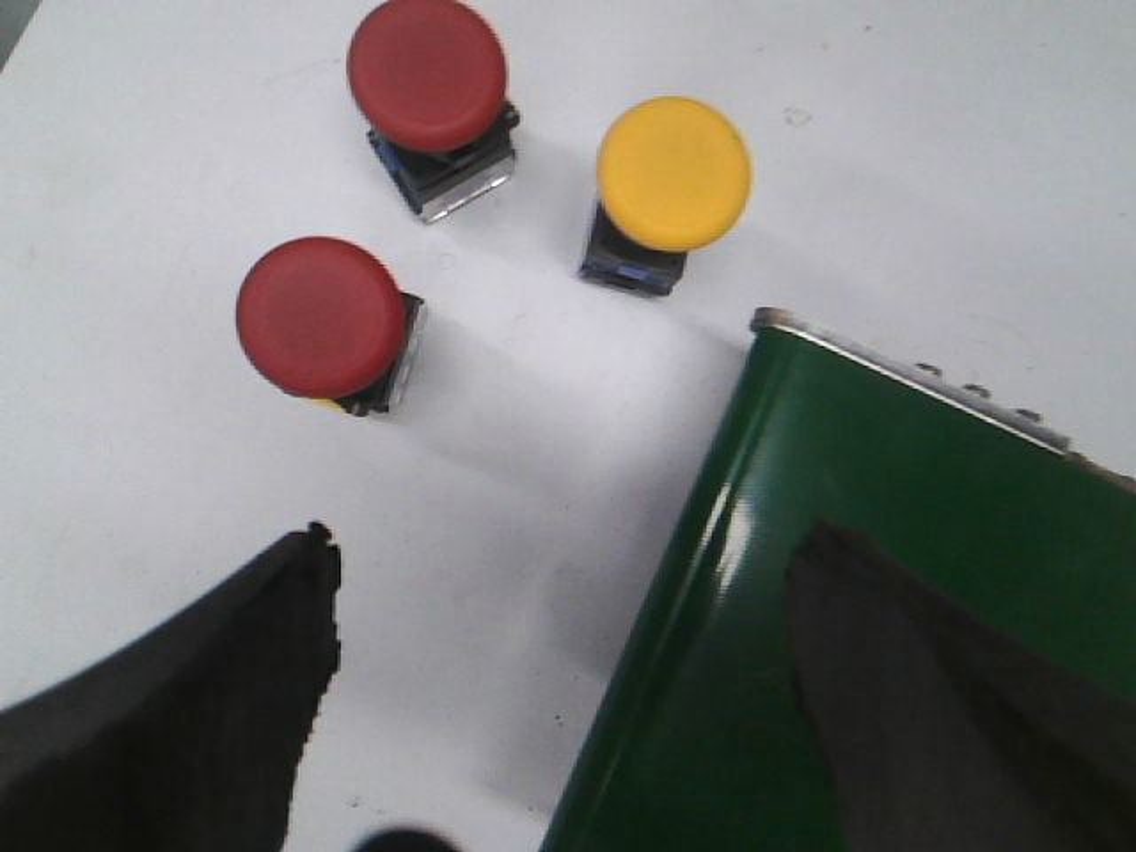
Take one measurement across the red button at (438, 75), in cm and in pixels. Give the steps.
Real size ~ 3.7 cm
Opposite edges: (348, 75), (504, 75)
Size in the image = 504 - 348 = 156 px
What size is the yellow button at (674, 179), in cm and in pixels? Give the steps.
Real size ~ 3.8 cm
Opposite edges: (674, 96), (674, 251)
Size in the image = 251 - 96 = 155 px
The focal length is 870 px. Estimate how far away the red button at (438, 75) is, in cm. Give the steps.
Depth = focal length * real size / size in the image = 870 * 3.7 / 156 = 20.6 cm
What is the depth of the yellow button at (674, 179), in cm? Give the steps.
Depth = focal length * real size / size in the image = 870 * 3.8 / 155 = 21.3 cm
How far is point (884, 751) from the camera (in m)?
0.093
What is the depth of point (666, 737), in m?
0.209
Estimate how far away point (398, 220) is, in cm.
28.1
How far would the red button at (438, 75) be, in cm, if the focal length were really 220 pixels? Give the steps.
Depth = focal length * real size / size in the image = 220 * 3.7 / 156 = 5.2 cm
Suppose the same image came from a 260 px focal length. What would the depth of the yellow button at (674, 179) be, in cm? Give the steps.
Depth = focal length * real size / size in the image = 260 * 3.8 / 155 = 6.4 cm
